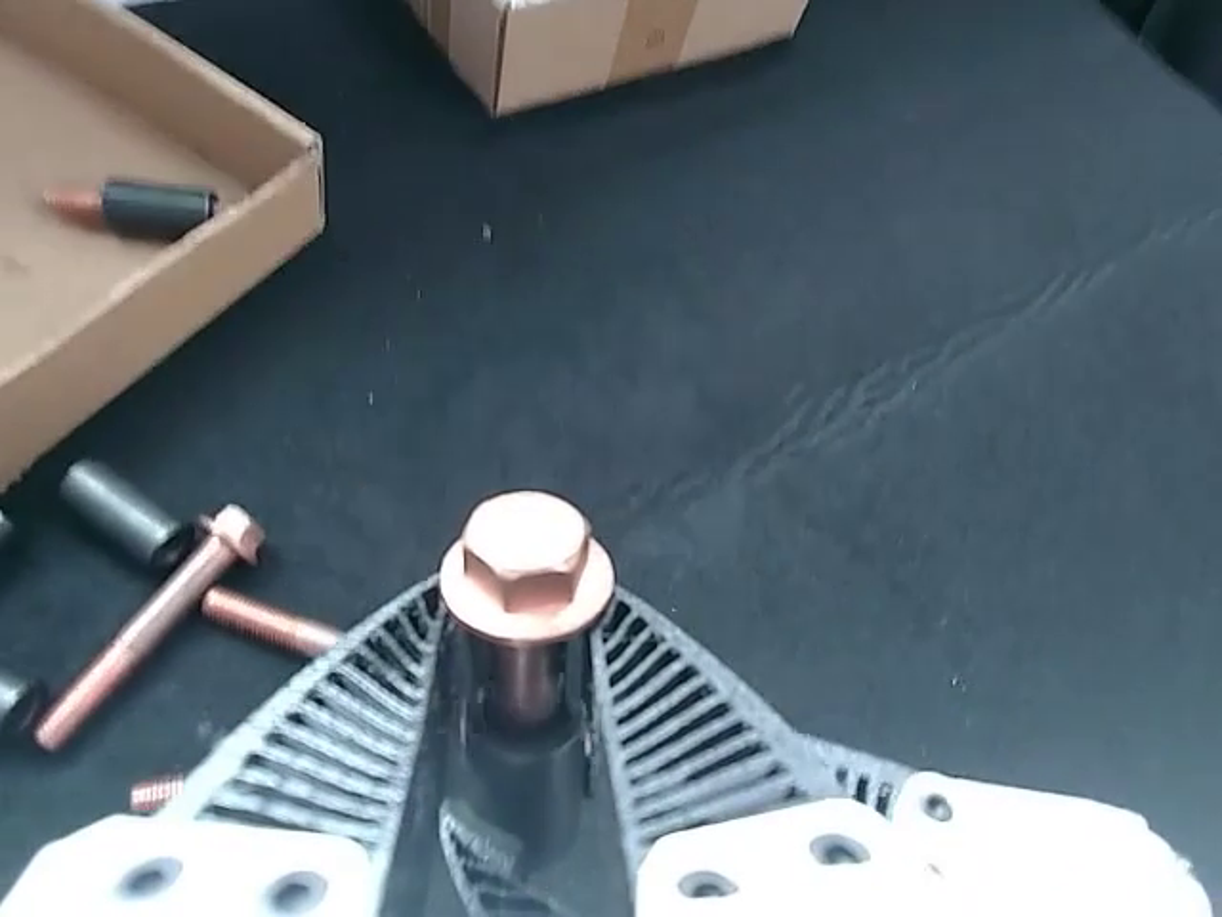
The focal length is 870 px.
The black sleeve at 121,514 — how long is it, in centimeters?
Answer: Estimated 3.7 centimeters.
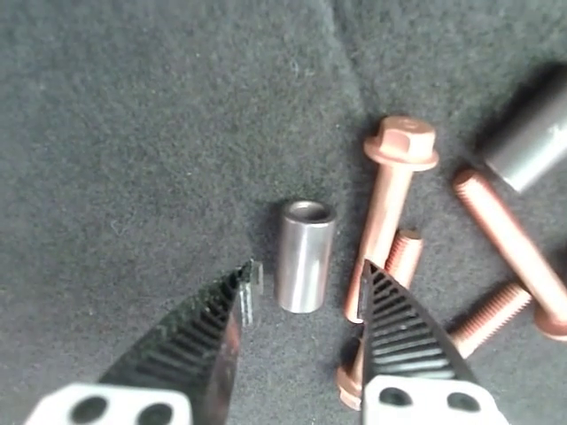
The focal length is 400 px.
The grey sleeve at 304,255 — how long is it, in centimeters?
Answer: Estimated 4.0 centimeters.
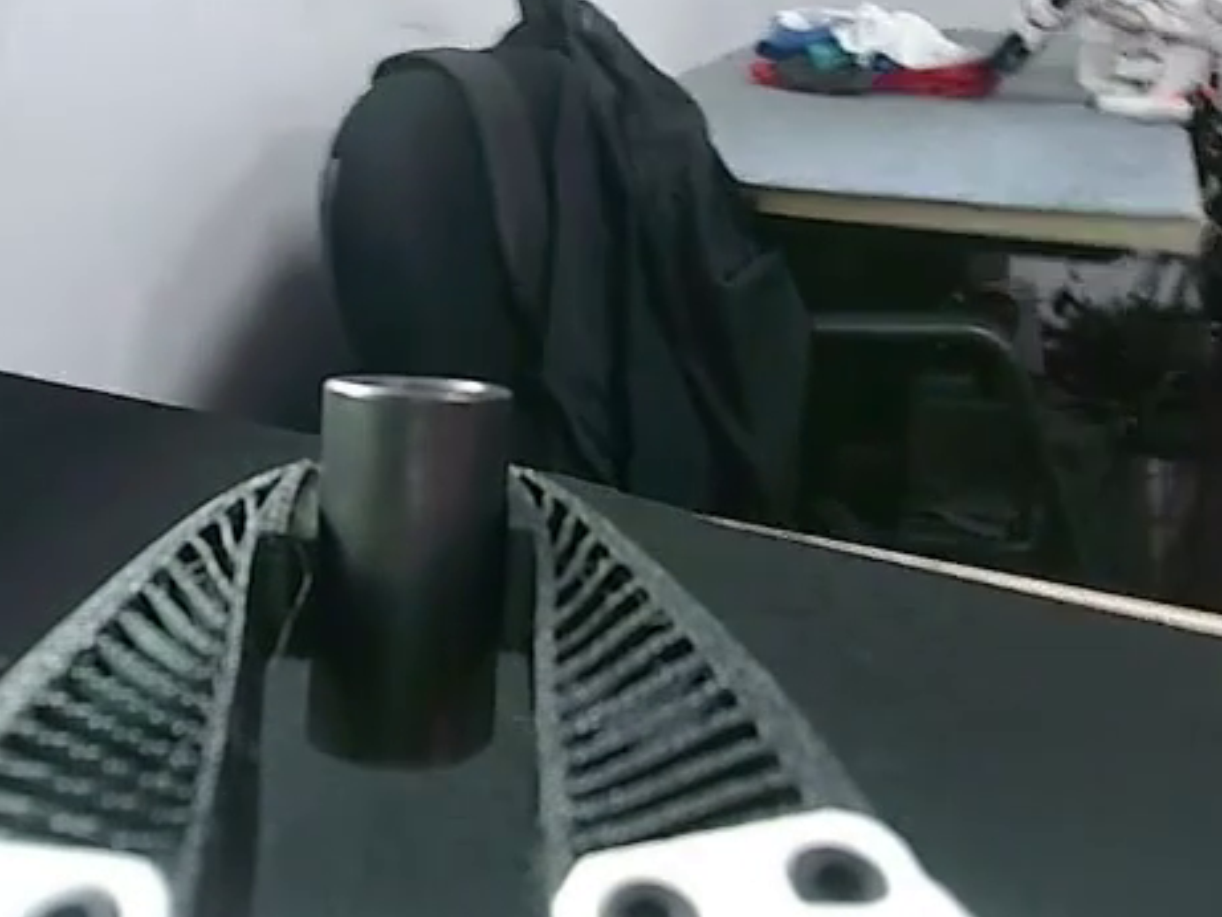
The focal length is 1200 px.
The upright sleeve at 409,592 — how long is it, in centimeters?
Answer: Estimated 3.9 centimeters.
